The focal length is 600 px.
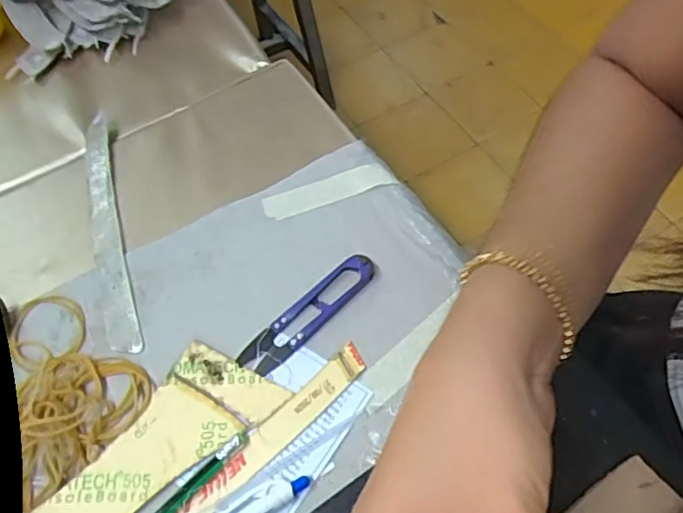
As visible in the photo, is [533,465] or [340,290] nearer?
[533,465]

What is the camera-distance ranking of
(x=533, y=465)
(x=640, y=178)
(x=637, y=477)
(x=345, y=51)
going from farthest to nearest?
1. (x=345, y=51)
2. (x=640, y=178)
3. (x=637, y=477)
4. (x=533, y=465)

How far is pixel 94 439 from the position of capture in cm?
31.6

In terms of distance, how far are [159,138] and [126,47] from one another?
118 mm

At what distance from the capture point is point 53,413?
32.1cm

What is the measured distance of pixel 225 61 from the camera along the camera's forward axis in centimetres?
48.0

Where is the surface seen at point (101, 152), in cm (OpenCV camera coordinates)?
(-16.6, -7.2, 41.7)

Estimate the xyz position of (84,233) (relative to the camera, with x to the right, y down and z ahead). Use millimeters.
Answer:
(-167, -15, 391)

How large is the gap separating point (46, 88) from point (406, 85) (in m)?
1.083

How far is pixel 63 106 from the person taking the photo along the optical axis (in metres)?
0.457

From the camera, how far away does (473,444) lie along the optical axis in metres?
0.192

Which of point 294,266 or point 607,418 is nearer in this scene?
point 607,418

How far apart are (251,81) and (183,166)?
9.3 centimetres

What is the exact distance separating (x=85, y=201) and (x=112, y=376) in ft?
0.434

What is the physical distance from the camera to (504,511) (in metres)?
0.181

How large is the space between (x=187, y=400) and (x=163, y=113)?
0.223m

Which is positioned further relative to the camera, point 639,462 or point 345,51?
point 345,51

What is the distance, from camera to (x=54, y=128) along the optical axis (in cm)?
44.4

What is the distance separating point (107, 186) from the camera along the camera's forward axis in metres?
0.403

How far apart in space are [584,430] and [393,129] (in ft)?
3.878

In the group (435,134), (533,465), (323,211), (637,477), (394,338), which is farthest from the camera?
(435,134)

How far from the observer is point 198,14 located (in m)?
0.505

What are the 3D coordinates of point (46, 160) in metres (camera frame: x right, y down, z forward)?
(-0.213, -0.069, 0.433)
